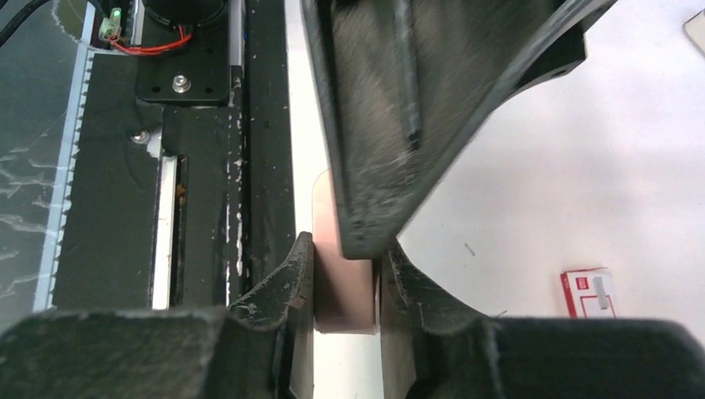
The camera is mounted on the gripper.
(1) Does point column 577, row 75 fall at a range of less than 0.3m from the camera? True or false?
Solution: False
(2) Guess how far point column 564, row 165 is from the lens. Use meters. Round it. Reply in plain English.
Solution: I'd say 0.34m.
(3) Tell me the distance between the camera and point column 653, row 111. Use meters. Round it. Reply in plain English.
Solution: Its depth is about 0.39m.
(4) What's nearer the camera in this picture, point column 590, row 213 or point column 460, row 282? Reply in plain English.
Solution: point column 460, row 282
(5) Give me the range from the camera to point column 225, row 299. Use meters. Round it. Reply in plain English.
Solution: Around 0.25m.
